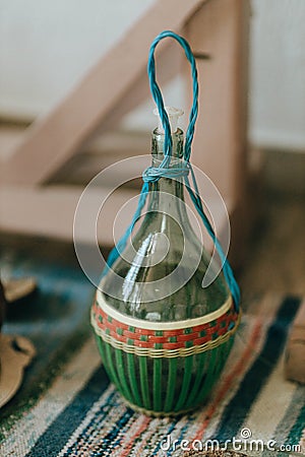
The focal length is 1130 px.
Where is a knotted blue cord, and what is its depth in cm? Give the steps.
Pixel: (175, 171)
Edges: (163, 33), (236, 309)
Size in pixels = sqrt((236 - 163)**2 + (309 - 33)**2) = 285 px
True size ~ 27.4 cm
Distance = focal length * true size / size in pixels = 1130 * 27.4 / 285 = 108.6 cm
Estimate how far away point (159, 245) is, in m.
1.091
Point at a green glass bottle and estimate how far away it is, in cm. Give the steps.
Pixel: (165, 304)
Edges: (162, 413), (168, 109)
Size in pixels = sqrt((168 - 162)**2 + (413 - 109)**2) = 304 px
True size ~ 29.7 cm
Distance = focal length * true size / size in pixels = 1130 * 29.7 / 304 = 110.4 cm
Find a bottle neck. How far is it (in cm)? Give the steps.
Pixel: (167, 182)
Edges: (163, 133), (167, 212)
Size in pixels = sqrt((167 - 163)**2 + (212 - 133)**2) = 79 px
True size ~ 7.6 cm
Distance = focal length * true size / size in pixels = 1130 * 7.6 / 79 = 108.7 cm
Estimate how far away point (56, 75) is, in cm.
150.5
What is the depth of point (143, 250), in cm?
109.4
